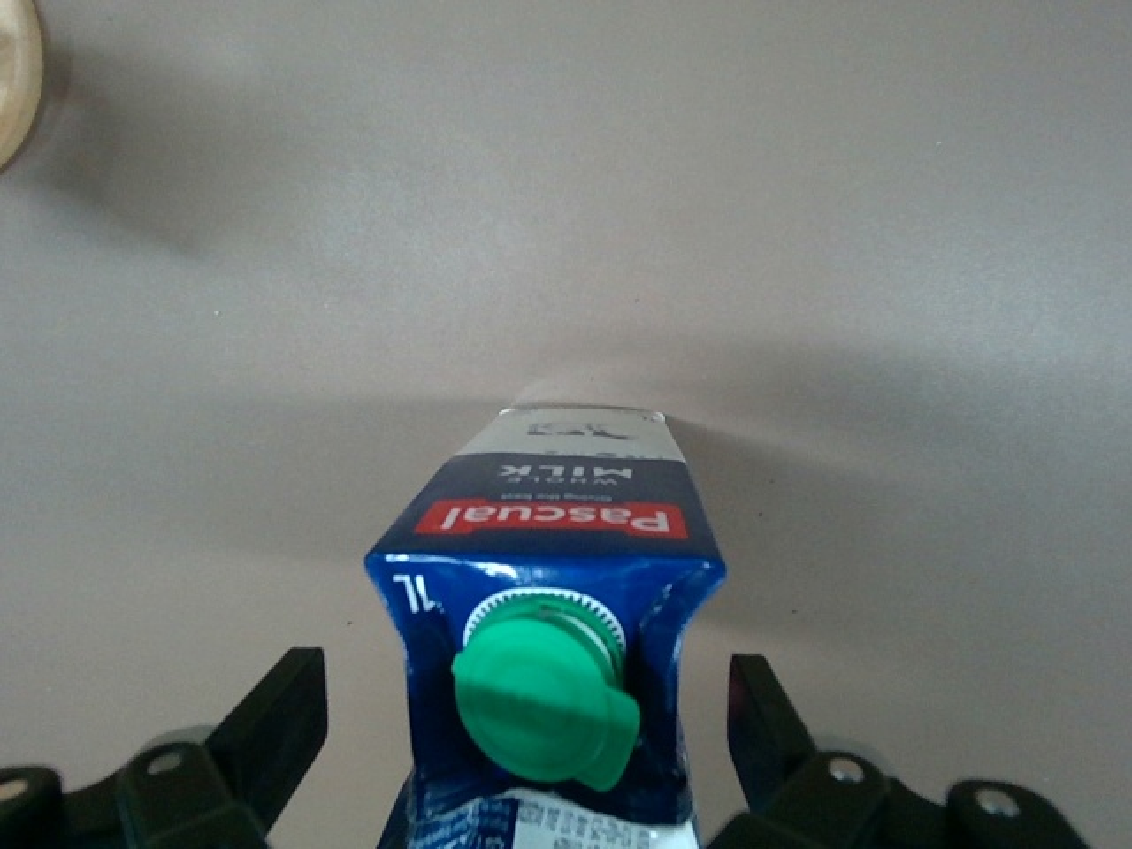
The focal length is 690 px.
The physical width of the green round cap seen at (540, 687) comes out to 3.3 cm.
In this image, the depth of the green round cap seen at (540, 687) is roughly 12.2 cm.
